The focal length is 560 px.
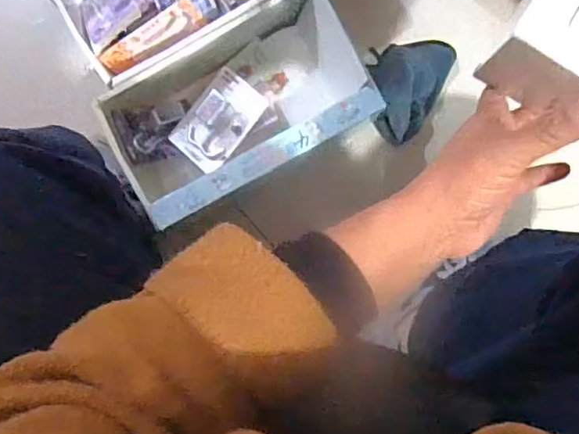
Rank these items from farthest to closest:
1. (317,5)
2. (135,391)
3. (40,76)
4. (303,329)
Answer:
(40,76)
(317,5)
(303,329)
(135,391)

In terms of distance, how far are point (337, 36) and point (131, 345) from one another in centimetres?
52.3

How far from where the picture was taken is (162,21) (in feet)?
2.41

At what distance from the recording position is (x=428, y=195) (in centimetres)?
32.5

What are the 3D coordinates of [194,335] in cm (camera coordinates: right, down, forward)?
(-5.2, 6.4, 30.4)

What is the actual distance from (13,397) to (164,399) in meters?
0.07

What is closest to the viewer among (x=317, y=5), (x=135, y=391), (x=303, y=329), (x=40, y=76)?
(x=135, y=391)

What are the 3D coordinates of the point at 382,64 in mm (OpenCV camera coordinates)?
(126, -210, 771)

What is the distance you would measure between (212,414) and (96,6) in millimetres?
668

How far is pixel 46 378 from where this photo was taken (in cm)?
28.0

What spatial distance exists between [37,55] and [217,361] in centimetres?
68.0

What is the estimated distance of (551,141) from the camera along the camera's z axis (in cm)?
29.2

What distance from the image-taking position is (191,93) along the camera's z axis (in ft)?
2.60

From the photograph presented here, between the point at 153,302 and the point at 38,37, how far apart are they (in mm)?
643

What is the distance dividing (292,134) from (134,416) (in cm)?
46.7

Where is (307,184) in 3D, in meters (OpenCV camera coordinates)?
(0.025, -0.047, 0.800)

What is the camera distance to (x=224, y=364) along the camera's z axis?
0.993 ft

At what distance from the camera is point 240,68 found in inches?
31.34

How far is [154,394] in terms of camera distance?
28.8cm

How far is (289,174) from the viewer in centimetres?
78.8

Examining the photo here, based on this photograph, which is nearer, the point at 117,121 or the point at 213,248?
the point at 213,248

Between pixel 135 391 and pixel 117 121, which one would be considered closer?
pixel 135 391

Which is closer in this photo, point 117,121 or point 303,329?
point 303,329
